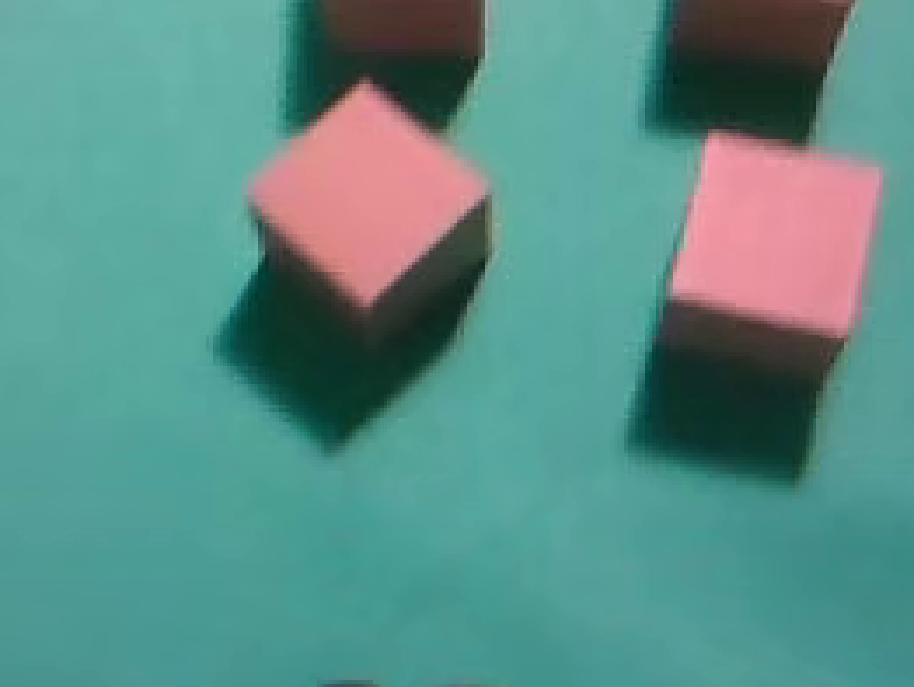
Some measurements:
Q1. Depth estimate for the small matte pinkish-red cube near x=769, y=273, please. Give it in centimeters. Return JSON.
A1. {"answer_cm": 27.6}

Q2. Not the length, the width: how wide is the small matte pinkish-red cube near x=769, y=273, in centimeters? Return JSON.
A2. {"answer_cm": 2.9}

